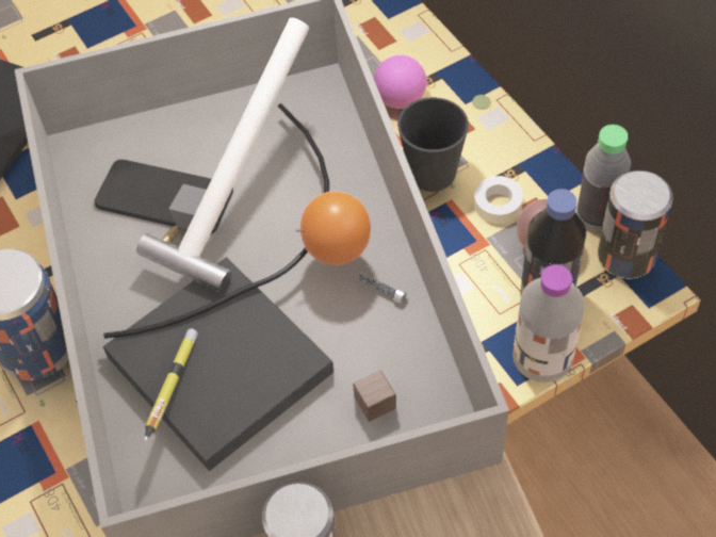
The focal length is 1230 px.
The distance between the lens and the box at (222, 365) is 1.33 metres.
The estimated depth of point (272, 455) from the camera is 1.30 metres.
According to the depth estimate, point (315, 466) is 1.16 metres from the camera.
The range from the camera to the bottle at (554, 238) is 1.27 metres.
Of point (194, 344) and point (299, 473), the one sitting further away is point (194, 344).
